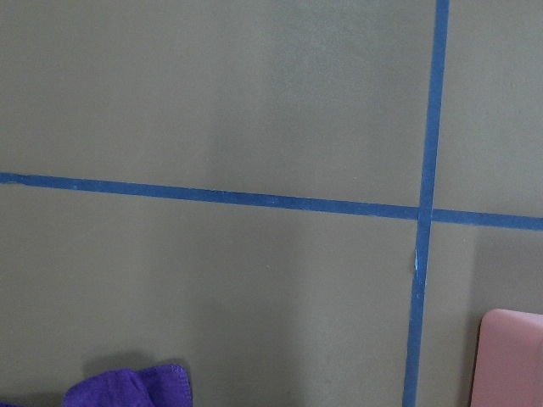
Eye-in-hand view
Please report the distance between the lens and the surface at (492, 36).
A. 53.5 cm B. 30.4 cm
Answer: B
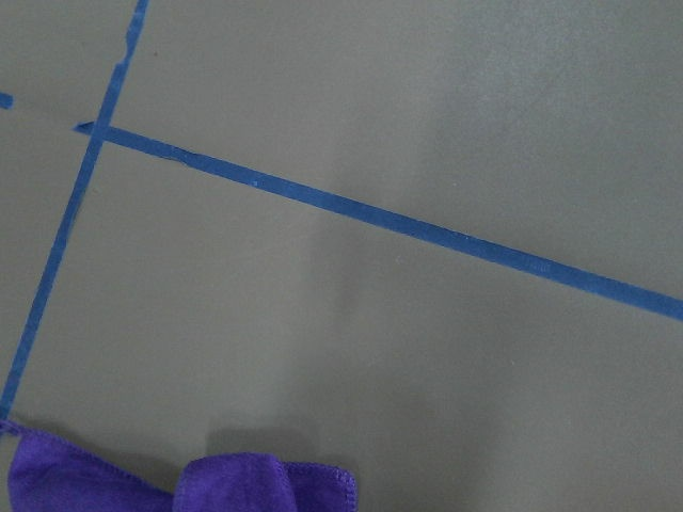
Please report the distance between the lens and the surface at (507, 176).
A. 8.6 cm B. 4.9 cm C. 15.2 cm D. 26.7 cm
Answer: D
